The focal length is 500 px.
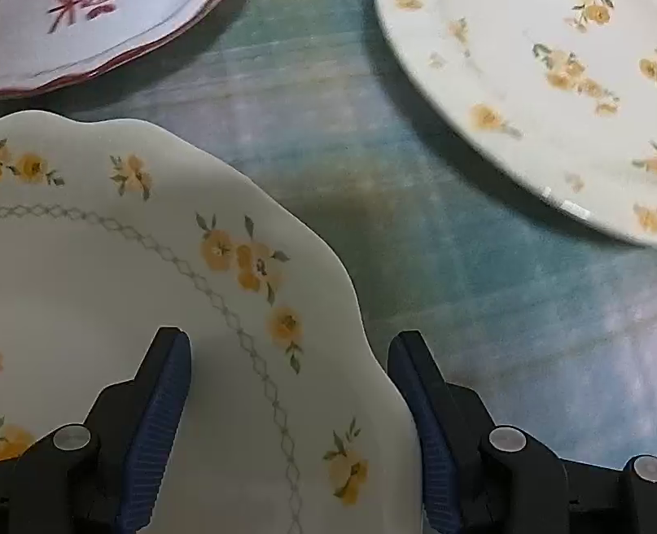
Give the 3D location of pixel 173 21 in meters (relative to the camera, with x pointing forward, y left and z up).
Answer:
(0.162, 0.056, 0.090)

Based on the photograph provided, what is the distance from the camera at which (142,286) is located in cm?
12.9

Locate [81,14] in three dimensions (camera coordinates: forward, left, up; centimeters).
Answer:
(19.8, 11.8, 12.0)

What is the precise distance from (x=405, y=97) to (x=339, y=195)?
2.20 inches

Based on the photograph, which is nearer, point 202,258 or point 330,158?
point 202,258

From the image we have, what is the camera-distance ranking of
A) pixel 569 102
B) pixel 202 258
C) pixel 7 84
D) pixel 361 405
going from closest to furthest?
pixel 361 405 < pixel 202 258 < pixel 7 84 < pixel 569 102

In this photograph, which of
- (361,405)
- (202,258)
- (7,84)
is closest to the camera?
(361,405)

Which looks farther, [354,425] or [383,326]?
[383,326]

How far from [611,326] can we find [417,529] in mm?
121

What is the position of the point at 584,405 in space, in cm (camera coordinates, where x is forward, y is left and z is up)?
(15.4, -8.9, -5.0)

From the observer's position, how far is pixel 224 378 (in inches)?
4.70

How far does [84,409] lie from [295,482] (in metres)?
0.059

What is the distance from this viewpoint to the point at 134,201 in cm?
13.0

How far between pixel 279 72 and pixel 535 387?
0.514 feet

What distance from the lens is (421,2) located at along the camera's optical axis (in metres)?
0.175

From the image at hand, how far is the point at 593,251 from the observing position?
0.578ft

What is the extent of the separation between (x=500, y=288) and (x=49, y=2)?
0.247 metres

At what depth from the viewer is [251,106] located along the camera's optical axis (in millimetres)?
189

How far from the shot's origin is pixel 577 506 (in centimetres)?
6.9

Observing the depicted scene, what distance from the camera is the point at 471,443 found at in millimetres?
81

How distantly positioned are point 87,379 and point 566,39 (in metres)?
0.253

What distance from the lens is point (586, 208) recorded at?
14.3 centimetres
